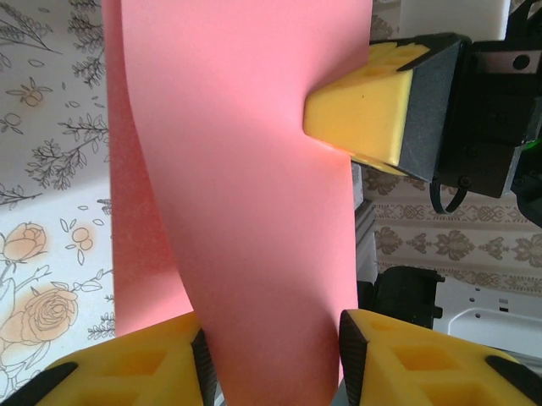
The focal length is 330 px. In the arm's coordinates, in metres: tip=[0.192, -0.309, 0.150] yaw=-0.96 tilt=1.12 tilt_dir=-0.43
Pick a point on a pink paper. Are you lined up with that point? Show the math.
Pink paper: at (140, 251)
Where the gripper would land if lowered vertically: (39, 278)
Gap right in the picture ≈ -0.016 m (measured parallel to the ground, though from here the point appears right of the landing spot)
Gap up in the picture ≈ 0.021 m
Picture right, in the arm's axes = (cos(yaw), sin(yaw)) = (cos(-0.96), sin(-0.96)) = (0.574, -0.819)
Picture up, in the arm's axes = (-sin(yaw), cos(yaw)) = (0.819, 0.574)
Move = gap right × picture right + gap up × picture up = -0.016 × (0.574, -0.819) + 0.021 × (0.819, 0.574) = (0.008, 0.025) m
Goal = tip + move = (0.192, -0.309) + (0.008, 0.025) = (0.200, -0.284) m
Distance to move = √(0.008² + 0.025²) = 0.026 m
Lined up (within 0.02 m)? 0.026 ≥ 0.02, so no
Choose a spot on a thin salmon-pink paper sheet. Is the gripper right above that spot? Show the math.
Thin salmon-pink paper sheet: at (290, 272)
Where the gripper would land if lowered vertically: (39, 278)
Gap right in the picture ≈ 0.002 m
Gap up in the picture ≈ 0.015 m
Picture right, in the arm's axes = (cos(yaw), sin(yaw)) = (cos(-0.96), sin(-0.96)) = (0.574, -0.819)
Picture up, in the arm's axes = (-sin(yaw), cos(yaw)) = (0.819, 0.574)
Move = gap right × picture right + gap up × picture up = 0.002 × (0.574, -0.819) + 0.015 × (0.819, 0.574) = (0.013, 0.007) m
Goal = tip + move = (0.192, -0.309) + (0.013, 0.007) = (0.205, -0.302) m
Distance to move = √(0.013² + 0.007²) = 0.015 m
Lined up (within 0.02 m)? 0.015 < 0.02, so yes
